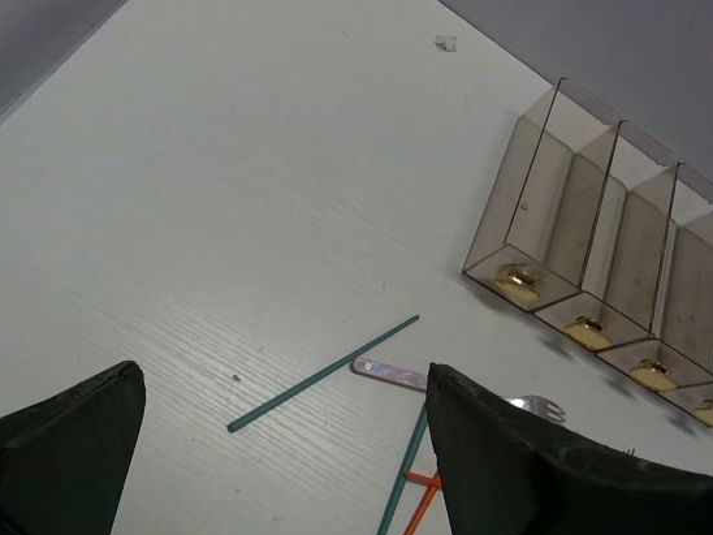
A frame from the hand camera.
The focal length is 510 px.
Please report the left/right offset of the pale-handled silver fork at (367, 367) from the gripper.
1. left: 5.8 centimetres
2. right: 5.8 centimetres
2
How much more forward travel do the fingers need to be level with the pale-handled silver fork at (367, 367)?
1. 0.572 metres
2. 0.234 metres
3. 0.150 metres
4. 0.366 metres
3
